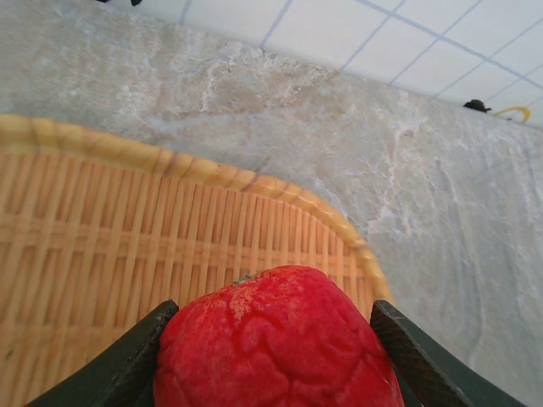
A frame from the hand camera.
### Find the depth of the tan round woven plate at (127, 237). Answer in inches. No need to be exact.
4 inches

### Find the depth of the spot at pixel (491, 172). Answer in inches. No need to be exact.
12 inches

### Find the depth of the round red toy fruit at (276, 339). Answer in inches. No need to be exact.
2 inches

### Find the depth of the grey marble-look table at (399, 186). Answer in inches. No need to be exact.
9 inches

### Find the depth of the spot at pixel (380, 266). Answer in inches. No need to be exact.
7 inches

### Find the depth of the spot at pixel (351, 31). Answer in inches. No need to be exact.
10 inches

